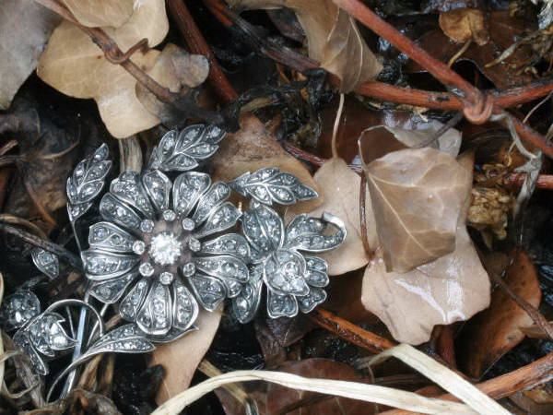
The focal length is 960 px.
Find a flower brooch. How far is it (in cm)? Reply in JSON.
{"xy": [182, 249], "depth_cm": 19.7}
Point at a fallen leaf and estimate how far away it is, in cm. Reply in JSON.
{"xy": [500, 318], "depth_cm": 20.1}
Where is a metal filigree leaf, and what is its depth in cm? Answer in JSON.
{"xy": [272, 186], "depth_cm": 19.6}
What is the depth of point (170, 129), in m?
0.20
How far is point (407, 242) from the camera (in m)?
0.19
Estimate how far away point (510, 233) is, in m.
0.20
